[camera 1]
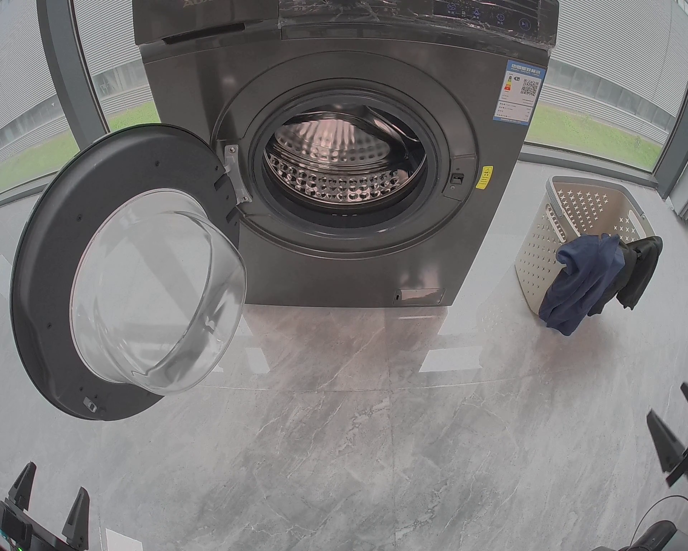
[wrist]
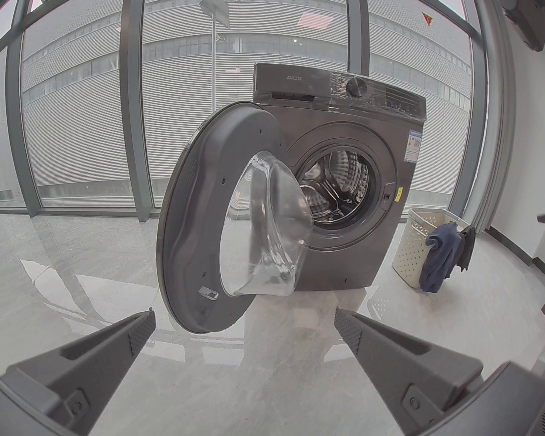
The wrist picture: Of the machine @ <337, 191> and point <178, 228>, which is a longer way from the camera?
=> machine @ <337, 191>
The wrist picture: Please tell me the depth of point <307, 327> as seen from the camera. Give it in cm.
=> 66.8
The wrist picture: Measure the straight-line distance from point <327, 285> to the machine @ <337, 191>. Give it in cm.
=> 42.1
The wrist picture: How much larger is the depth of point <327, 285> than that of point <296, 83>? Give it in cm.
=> 35.9
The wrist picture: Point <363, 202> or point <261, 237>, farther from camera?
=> point <363, 202>
